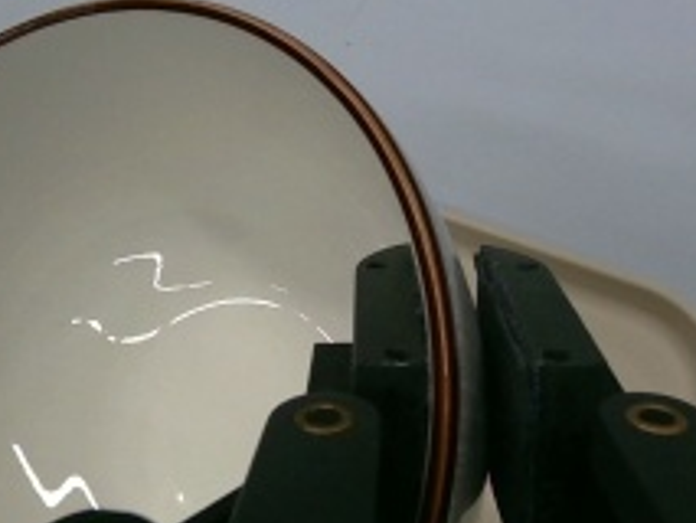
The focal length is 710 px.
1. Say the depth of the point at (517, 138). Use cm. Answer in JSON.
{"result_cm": 26.3}
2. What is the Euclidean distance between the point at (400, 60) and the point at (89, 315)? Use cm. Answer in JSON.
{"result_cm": 18.4}
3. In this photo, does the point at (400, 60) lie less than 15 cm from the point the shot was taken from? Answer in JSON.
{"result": false}
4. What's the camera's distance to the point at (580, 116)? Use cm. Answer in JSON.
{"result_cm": 26.0}
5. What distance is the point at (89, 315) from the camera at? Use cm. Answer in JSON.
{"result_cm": 17.3}
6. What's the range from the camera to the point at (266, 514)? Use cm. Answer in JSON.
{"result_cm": 5.7}
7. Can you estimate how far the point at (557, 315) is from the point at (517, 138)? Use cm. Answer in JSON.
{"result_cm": 19.0}
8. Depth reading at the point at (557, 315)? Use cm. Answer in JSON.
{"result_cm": 8.4}
